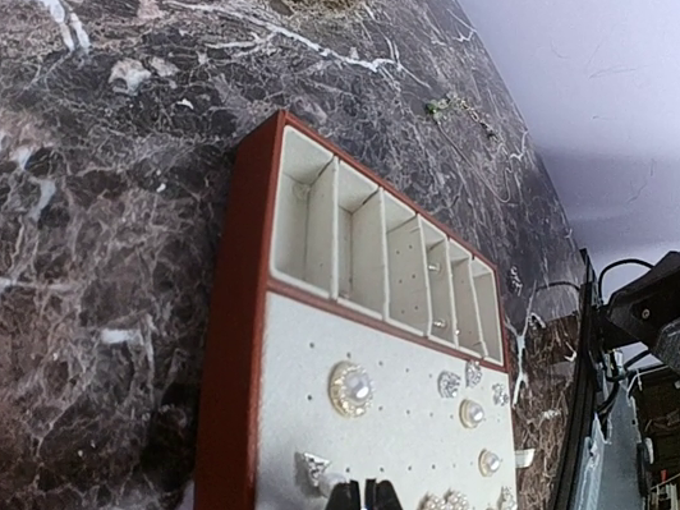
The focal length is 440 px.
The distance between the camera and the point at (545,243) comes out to 44.7cm.
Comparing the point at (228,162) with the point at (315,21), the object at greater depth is the point at (315,21).
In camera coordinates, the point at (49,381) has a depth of 8.1cm.
